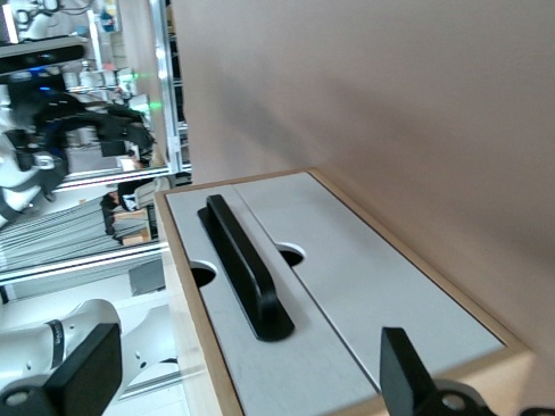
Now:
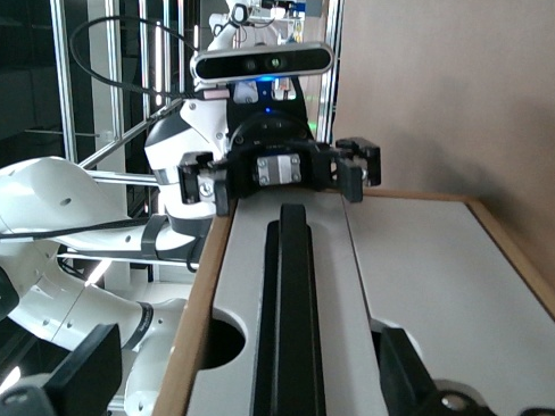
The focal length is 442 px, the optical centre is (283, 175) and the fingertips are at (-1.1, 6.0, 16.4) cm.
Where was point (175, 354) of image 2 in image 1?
[184, 286]
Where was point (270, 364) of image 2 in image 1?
[245, 271]
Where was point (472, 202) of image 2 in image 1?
[311, 171]
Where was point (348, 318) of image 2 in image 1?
[264, 247]
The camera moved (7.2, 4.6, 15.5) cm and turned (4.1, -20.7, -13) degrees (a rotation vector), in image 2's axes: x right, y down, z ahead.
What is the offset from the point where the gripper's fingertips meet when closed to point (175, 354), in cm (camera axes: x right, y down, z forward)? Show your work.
Same point in image 1: (184, 286)
Lens distortion: small
Corrected for the turn = (184, 286) rotated by (-4.1, 20.7, 13) degrees = (318, 310)
Shift in x = 318 − 175 = 143 px
Pixels from centre = 318 − 283 = 35 px
Depth = (focal length × move right − pixels from centre × move ahead) ÷ shift = (442 × 7.2 − 35 × 15.5) ÷ 143 = (3182.4 − 542.5) ÷ 143 = 2639.9 ÷ 143 = 18.5 cm
Right of the camera = (x − centre x) × depth ÷ focal length = (175 − 283) × 18.5 ÷ 442 = -4.5 cm
Down from the camera = (y − centre y) × depth ÷ focal length = (354 − 175) × 18.5 ÷ 442 = 7.5 cm
Offset = (right, down, depth) − fingertips = (-4.5, 7.5, 18.5) − (-1.1, 6.0, 16.4) = (-3.4, 1.5, 2.1) cm
Between the fingers? no
